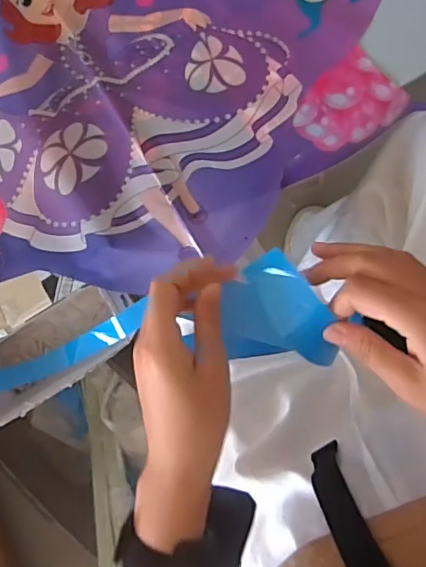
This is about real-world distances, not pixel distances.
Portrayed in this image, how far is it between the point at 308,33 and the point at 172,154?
0.204 meters

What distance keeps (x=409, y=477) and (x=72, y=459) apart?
0.710 metres

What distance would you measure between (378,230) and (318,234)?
0.188 meters

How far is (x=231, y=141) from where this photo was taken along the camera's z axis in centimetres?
54.7

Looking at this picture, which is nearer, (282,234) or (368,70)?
(368,70)

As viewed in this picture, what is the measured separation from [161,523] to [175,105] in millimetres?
396

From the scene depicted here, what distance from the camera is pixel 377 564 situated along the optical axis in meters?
0.384

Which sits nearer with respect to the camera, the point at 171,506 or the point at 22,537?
the point at 171,506

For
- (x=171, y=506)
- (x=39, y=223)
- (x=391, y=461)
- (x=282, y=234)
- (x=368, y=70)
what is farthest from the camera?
(x=282, y=234)

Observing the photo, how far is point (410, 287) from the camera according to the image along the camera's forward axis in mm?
316

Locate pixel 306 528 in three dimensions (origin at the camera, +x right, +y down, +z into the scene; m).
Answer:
(0.069, 0.173, 0.430)

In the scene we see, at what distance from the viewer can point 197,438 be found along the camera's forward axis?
34.5 centimetres

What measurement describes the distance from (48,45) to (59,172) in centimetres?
15.3

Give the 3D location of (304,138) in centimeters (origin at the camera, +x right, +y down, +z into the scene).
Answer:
(10.0, -16.0, 53.7)

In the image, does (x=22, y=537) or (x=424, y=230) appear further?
(x=22, y=537)

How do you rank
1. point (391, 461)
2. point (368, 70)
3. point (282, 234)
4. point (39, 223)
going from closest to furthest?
1. point (391, 461)
2. point (368, 70)
3. point (39, 223)
4. point (282, 234)

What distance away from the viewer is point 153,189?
556 mm

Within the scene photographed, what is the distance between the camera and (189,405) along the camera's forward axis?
0.340 meters

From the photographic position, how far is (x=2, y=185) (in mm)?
573

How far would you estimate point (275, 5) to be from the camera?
0.522 meters

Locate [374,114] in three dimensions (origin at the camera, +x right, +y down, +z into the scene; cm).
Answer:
(17.7, -18.6, 53.4)

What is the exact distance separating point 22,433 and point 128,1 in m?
0.767

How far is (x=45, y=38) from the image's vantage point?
548 mm
